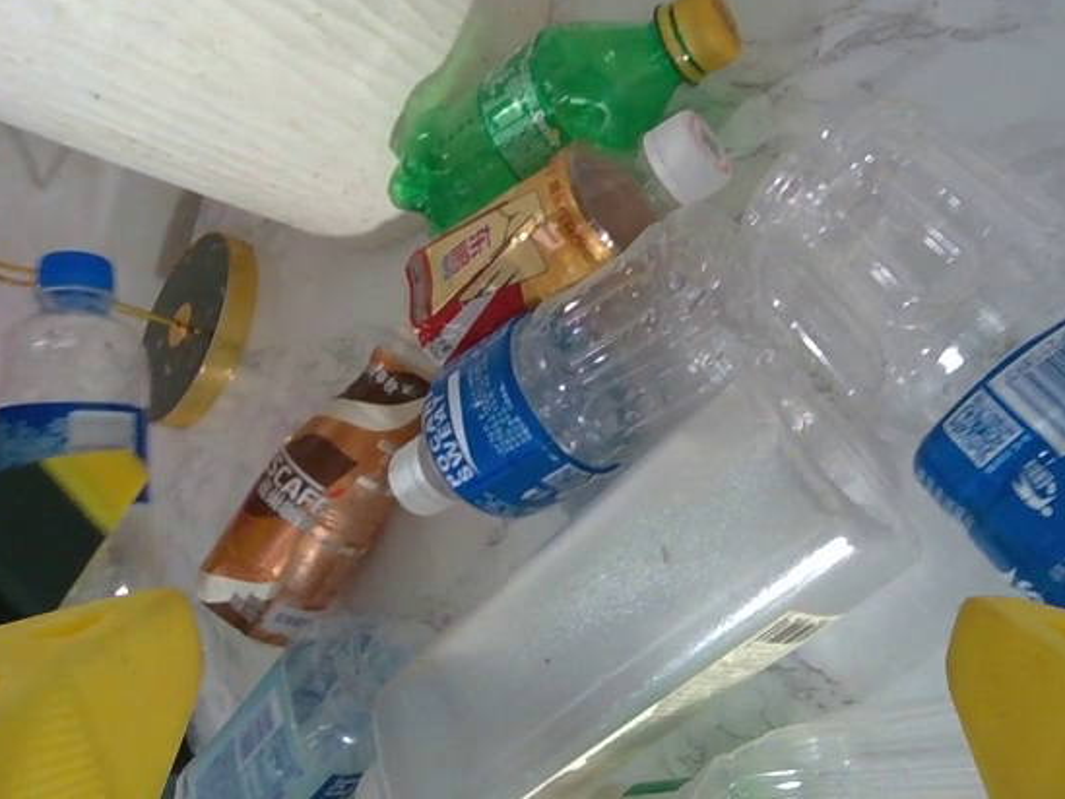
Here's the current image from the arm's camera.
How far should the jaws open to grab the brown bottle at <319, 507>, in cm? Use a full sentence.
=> To grasp the brown bottle at <319, 507>, the gripper must open about 5.7 centimetres.
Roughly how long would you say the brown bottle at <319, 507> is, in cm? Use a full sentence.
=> End to end, the brown bottle at <319, 507> spans about 13.6 centimetres.
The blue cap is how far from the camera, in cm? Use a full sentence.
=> The blue cap sits 32.7 centimetres from the camera.
